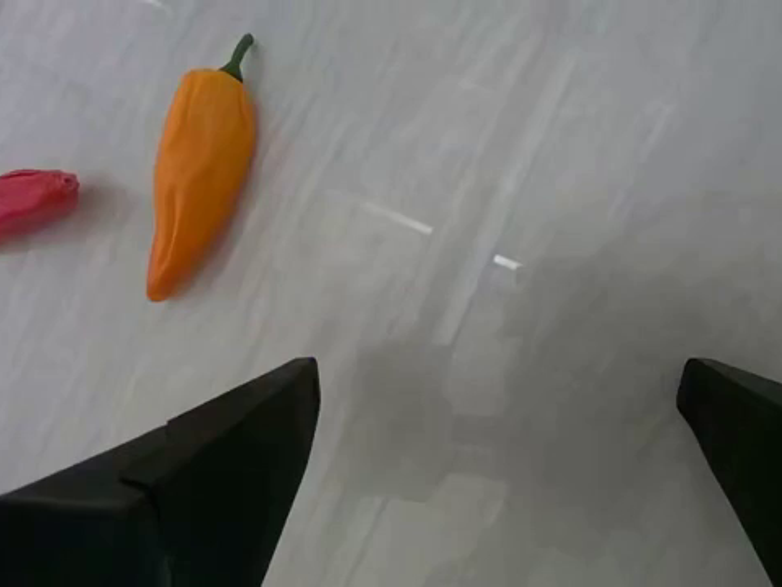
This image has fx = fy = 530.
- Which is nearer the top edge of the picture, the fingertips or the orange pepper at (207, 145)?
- The orange pepper at (207, 145)
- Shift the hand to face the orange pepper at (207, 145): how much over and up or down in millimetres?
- Left: 67 mm, then up: 47 mm
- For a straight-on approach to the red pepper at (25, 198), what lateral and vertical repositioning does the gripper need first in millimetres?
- Left: 117 mm, then up: 35 mm
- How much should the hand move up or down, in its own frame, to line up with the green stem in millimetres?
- Up: 65 mm
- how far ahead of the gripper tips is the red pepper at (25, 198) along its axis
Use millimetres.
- 33 mm
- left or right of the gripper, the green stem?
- Left
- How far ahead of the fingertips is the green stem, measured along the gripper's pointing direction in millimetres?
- 41 mm
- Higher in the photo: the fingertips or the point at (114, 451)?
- The fingertips
